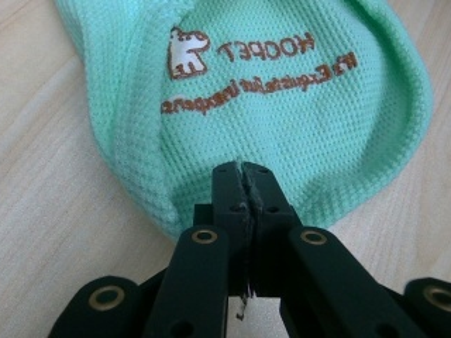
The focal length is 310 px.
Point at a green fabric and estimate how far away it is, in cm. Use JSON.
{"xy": [334, 130], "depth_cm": 11.0}
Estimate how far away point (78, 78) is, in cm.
11.5
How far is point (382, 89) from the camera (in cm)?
12.1
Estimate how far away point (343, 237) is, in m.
0.112
